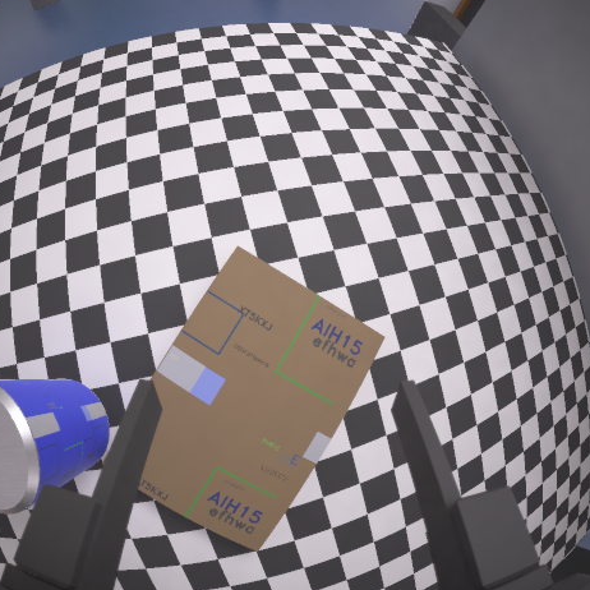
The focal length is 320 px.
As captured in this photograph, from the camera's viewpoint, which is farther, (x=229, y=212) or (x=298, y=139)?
(x=298, y=139)

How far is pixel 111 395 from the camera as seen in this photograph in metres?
0.210

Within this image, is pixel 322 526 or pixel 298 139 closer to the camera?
pixel 322 526

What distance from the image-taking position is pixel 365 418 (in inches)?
9.58

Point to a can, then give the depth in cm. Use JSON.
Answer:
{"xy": [23, 437], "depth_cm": 10.1}

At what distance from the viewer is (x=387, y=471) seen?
23.6cm

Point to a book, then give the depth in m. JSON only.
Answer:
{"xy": [252, 399], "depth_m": 0.219}

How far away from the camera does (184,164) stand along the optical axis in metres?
0.264

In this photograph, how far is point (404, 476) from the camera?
237 millimetres

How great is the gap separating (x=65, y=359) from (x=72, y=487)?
108mm

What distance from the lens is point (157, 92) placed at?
0.913 feet

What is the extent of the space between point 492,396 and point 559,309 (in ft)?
0.571

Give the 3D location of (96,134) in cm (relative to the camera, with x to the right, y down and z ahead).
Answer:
(-20.0, -16.5, 25.5)

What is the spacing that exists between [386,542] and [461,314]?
0.735 ft

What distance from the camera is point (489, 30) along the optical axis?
34.8 centimetres

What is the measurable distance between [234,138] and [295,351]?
20.6 cm

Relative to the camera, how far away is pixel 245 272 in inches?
9.40

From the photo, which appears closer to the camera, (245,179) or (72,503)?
(72,503)

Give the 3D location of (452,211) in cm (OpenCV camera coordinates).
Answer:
(17.0, -8.9, 31.0)
